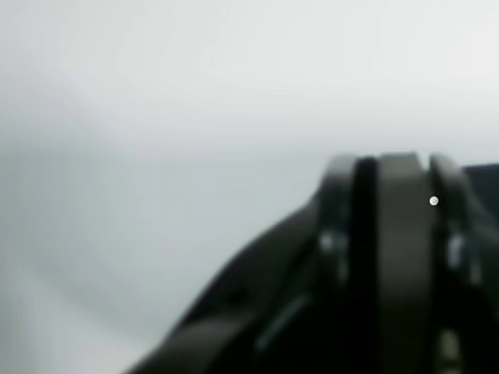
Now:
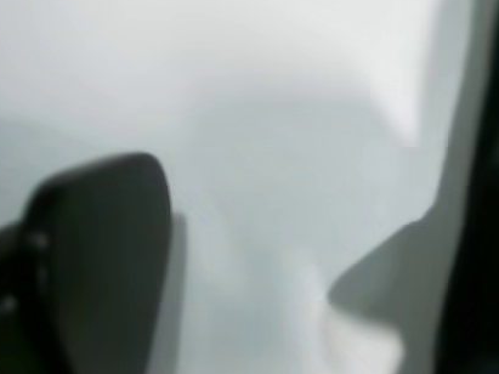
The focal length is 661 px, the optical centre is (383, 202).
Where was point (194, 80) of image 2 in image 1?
hidden
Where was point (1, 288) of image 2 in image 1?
on the gripper
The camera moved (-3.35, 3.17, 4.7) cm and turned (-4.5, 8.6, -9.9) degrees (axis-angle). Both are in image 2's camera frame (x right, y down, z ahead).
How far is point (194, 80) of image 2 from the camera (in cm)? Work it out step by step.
In image 1: hidden, so can't triangulate
Depth by eye ≈ 15.9 cm
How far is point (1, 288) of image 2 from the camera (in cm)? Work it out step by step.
In image 1: it moves with the camera, so can't triangulate
Depth by eye ≈ 7.2 cm
